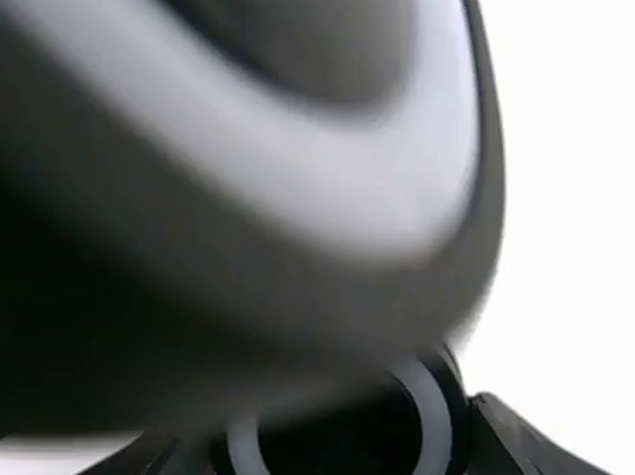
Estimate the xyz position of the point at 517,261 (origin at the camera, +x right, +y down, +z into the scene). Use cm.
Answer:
(5.4, 0.7, 18.0)

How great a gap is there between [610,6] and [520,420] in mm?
117

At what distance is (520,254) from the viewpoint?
7.07 inches

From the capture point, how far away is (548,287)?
179mm

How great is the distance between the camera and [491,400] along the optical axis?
13.0 cm

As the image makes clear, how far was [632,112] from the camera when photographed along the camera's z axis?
0.577 ft

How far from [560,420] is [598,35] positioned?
4.08 inches

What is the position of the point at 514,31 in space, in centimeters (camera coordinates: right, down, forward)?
(5.1, -5.3, 17.9)

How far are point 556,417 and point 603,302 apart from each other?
0.112 feet

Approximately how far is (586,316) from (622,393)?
0.079 feet

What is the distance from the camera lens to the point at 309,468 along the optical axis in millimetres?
129

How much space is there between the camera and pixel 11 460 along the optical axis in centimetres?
19.4

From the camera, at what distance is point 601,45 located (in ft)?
0.580

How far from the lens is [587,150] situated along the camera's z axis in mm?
177

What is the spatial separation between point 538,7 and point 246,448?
0.132 metres

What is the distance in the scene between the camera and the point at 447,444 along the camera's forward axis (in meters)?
0.125

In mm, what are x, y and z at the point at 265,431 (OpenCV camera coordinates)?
(-10, 38, 129)
